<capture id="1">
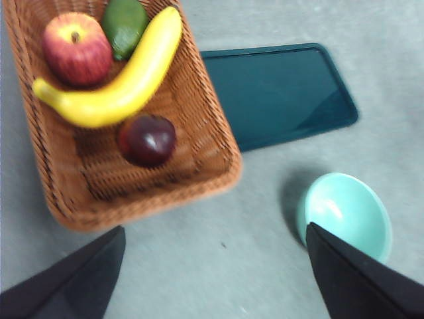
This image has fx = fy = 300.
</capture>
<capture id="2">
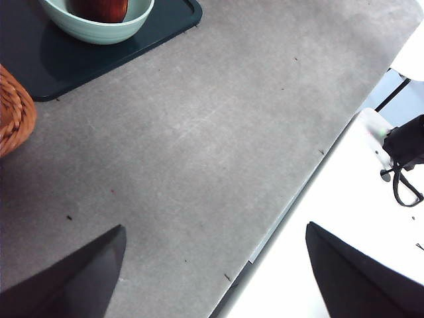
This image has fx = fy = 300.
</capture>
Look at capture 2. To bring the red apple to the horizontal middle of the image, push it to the right.
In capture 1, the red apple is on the left.
